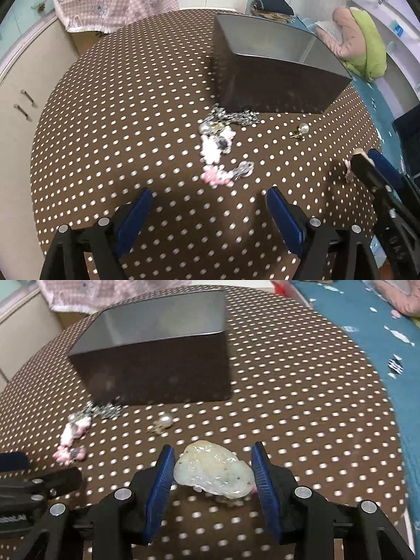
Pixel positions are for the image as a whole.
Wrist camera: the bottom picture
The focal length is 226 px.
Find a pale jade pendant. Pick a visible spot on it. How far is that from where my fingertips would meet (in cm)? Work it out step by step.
Where the fingertips would meet: pixel (212, 459), depth ≈ 12.9 cm
Pale jade pendant: pixel (213, 472), depth ≈ 11.2 cm
Ahead = object depth - fingertip depth = 11.2 - 12.9 = -1.7 cm
Right of the fingertips ≈ 0.0 cm
Down from the fingertips ≈ 0.2 cm
Straight-line distance = √(ahead² + right² + down²) = √((-1.7)² + 0.0² + 0.2²) = 1.7 cm
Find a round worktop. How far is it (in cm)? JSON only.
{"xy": [305, 388], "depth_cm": 19.9}
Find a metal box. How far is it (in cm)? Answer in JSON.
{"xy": [156, 359], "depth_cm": 17.0}
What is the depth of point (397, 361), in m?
0.610
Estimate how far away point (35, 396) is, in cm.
25.1
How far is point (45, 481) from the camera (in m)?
0.103
